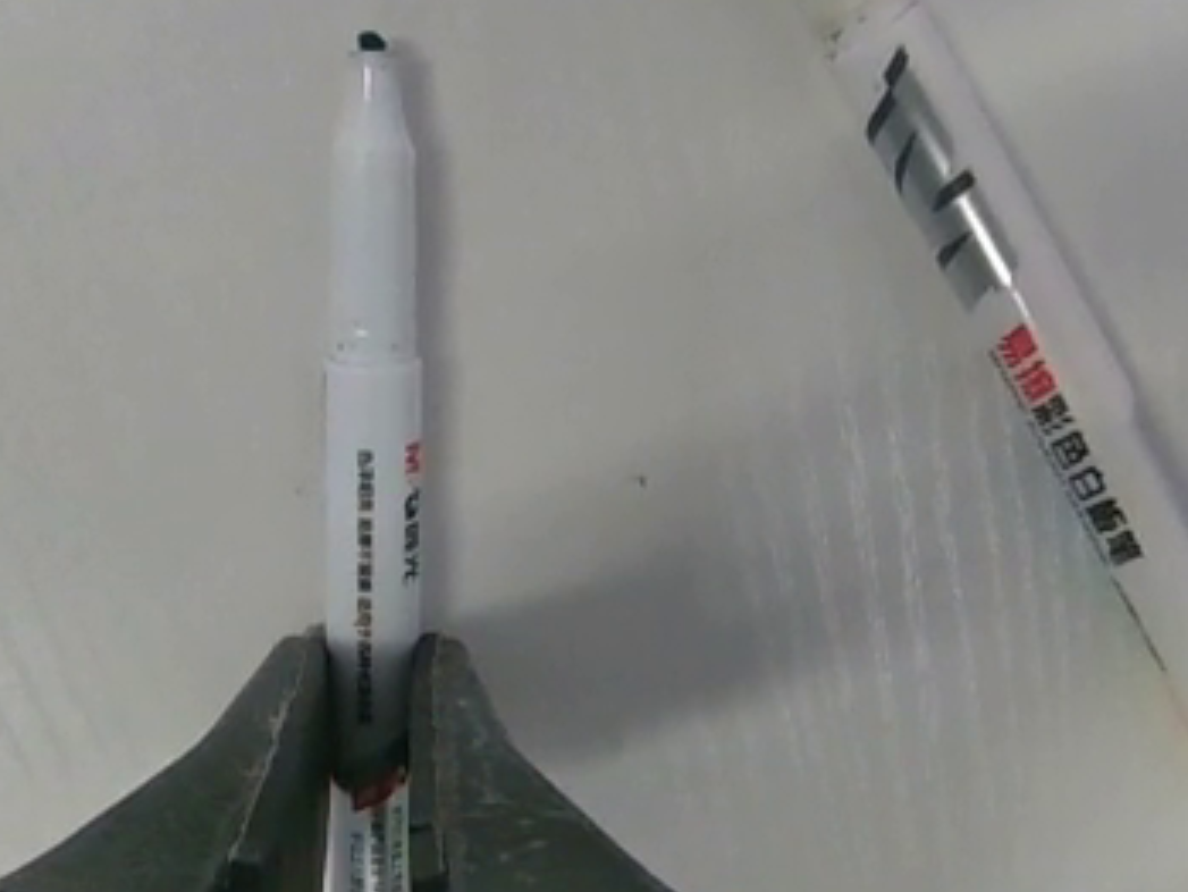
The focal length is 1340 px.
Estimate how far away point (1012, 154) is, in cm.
12.7
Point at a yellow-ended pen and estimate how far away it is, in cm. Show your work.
Position in the image: (1012, 325)
Endpoints: (950, 288), (1057, 229)
Span in the image = sqrt((1057 - 950)**2 + (288 - 229)**2) = 122 px
True span ~ 1.1 cm
Depth = focal length * true span / span in the image = 1340 * 1.1 / 122 = 12.1 cm
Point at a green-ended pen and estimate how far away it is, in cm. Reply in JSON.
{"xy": [376, 427], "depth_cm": 13.1}
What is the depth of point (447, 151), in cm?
12.7
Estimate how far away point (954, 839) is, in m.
0.154
